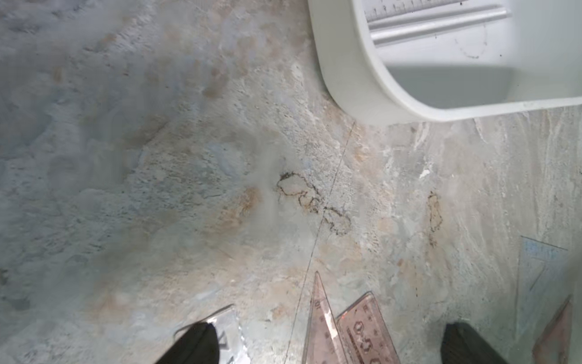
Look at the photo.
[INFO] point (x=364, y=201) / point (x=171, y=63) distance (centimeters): 13.7
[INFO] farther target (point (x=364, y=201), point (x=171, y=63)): point (x=364, y=201)
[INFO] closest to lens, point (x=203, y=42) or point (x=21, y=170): point (x=21, y=170)
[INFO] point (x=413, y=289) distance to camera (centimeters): 21.1
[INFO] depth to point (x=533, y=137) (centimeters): 27.7
